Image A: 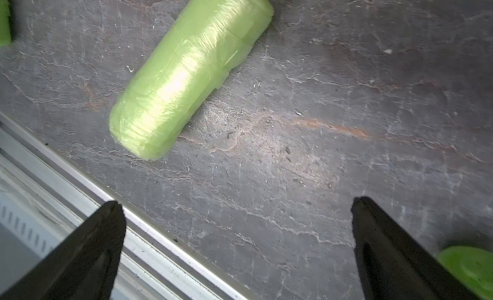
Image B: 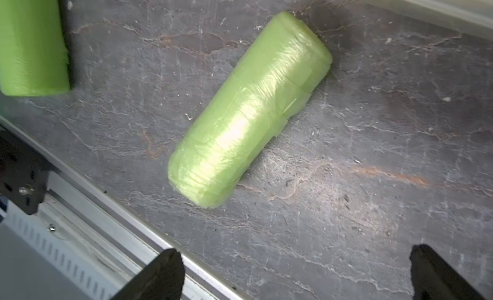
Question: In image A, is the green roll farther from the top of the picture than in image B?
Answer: no

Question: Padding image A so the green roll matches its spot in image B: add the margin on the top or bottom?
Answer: top

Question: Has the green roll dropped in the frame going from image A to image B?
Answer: yes

